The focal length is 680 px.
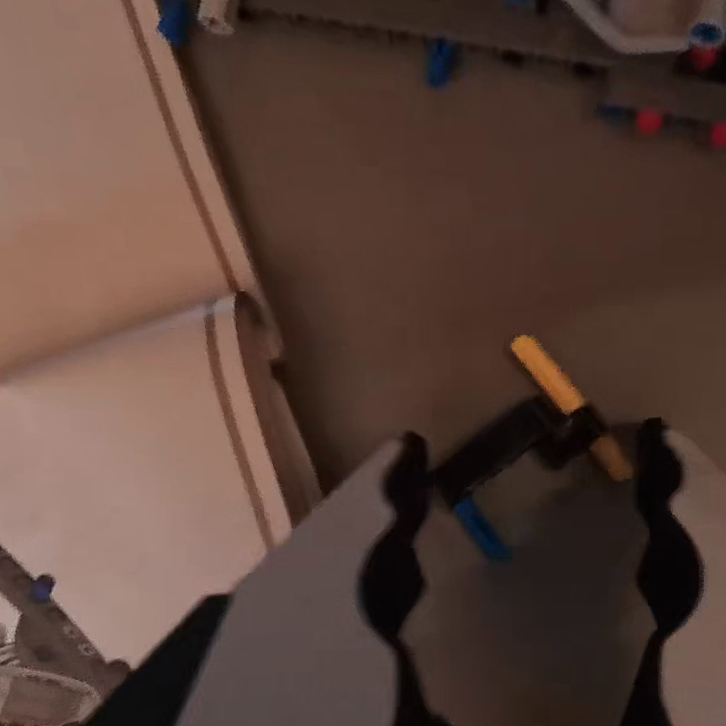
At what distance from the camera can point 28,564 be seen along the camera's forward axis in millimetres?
166

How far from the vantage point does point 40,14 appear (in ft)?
0.691

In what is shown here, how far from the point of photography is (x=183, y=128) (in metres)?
0.190

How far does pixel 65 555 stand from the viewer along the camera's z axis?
164 mm

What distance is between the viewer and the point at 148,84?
197 mm

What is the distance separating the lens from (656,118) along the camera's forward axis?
0.486 ft

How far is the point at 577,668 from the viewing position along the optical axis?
0.444 ft

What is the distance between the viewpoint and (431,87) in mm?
176

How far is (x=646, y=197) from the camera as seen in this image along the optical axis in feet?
0.502
